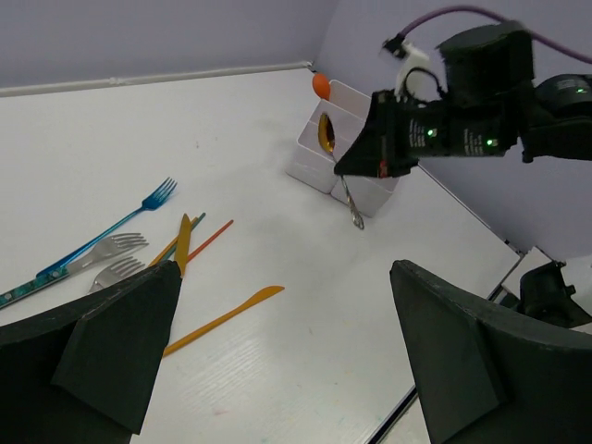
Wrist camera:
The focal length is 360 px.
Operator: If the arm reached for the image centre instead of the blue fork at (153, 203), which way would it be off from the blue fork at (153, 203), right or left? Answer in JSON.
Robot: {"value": "right"}
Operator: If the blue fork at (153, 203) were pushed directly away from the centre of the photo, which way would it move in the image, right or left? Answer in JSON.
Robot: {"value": "left"}
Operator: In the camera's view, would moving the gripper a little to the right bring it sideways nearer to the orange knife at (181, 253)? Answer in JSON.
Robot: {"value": "no"}
